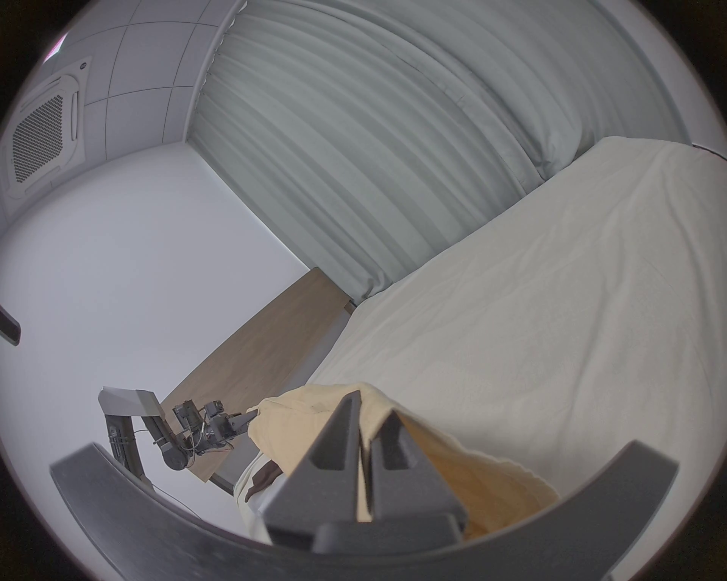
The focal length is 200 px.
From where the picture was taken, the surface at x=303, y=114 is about 92.9 centimetres away.
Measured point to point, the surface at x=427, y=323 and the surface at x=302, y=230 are 116.4 centimetres apart.
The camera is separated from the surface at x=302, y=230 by 140.0 centimetres.
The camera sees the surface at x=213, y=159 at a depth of 129.0 centimetres.
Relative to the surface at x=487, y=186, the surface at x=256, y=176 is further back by 43.6 centimetres.
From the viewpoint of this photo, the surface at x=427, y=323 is 62.3 centimetres away.
